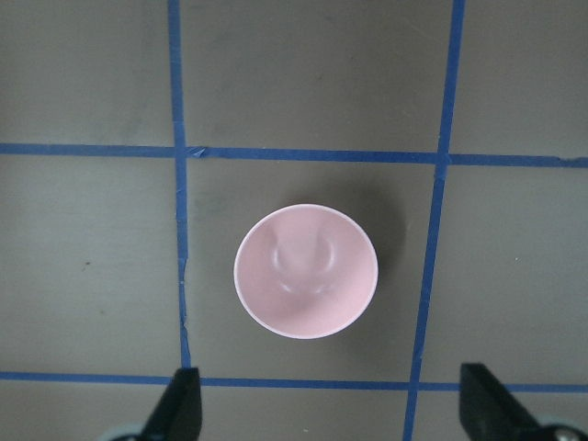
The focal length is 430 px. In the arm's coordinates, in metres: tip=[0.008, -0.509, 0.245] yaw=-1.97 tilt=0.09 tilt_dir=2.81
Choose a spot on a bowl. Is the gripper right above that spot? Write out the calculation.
Bowl: pixel (307, 262)
Where the gripper would land: (309, 234)
Gap right in the image ≈ -0.002 m
Gap up in the image ≈ -0.028 m
Image right, in the arm's axes = (cos(yaw), sin(yaw)) = (cos(-1.97), sin(-1.97)) = (-0.389, -0.921)
Image up, in the arm's axes = (-sin(yaw), cos(yaw)) = (0.921, -0.389)
Move = gap right * image right + gap up * image up = -0.002 * (-0.389, -0.921) + (-0.028) * (0.921, -0.389) = (-0.025, 0.013) m
Goal = tip + move = (0.008, -0.509) + (-0.025, 0.013) = (-0.017, -0.496) m
Distance to move = sqrt((-0.025)^2 + 0.013^2) = 0.028 m
Lined up (within 0.02 m)? 0.028 >= 0.02, so no
